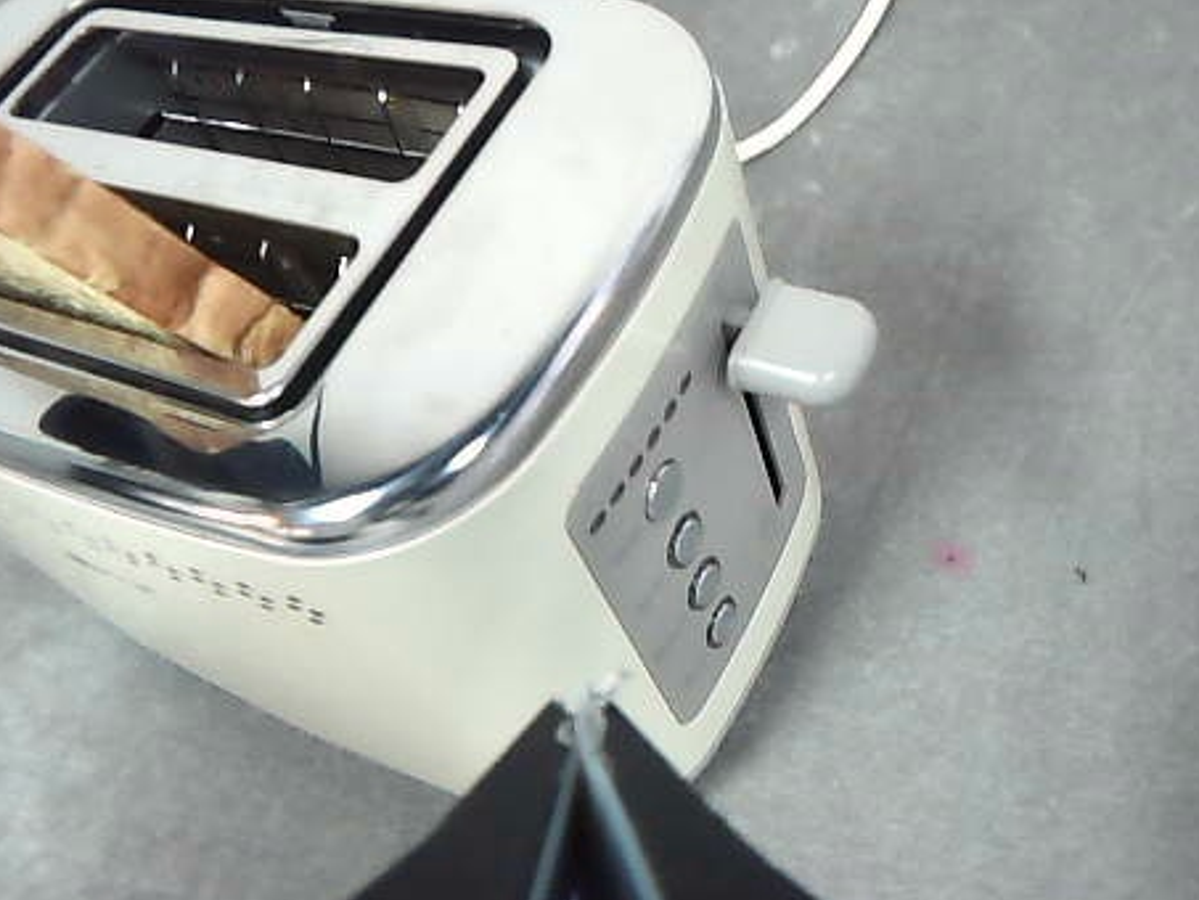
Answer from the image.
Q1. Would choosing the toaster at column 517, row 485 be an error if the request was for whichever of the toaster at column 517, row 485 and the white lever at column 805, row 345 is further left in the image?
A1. no

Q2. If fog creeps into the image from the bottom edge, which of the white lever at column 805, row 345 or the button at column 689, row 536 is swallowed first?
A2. the button

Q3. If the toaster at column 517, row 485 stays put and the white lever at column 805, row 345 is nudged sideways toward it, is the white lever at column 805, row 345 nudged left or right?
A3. left

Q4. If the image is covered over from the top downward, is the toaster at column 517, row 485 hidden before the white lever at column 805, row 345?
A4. no

